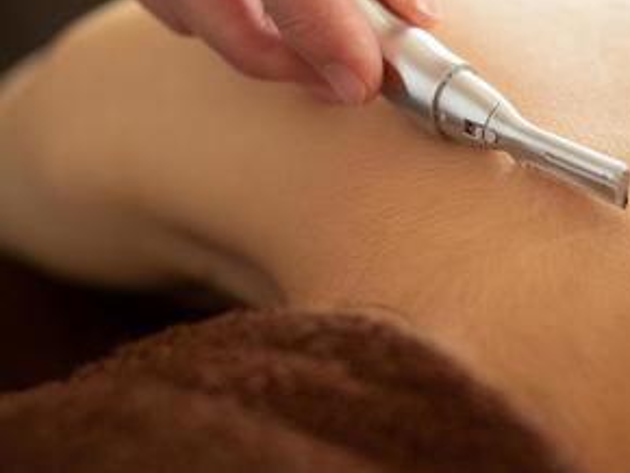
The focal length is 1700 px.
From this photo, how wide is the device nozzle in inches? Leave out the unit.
0.3
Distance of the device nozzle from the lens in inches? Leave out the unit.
13.4
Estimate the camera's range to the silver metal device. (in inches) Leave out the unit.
13.8
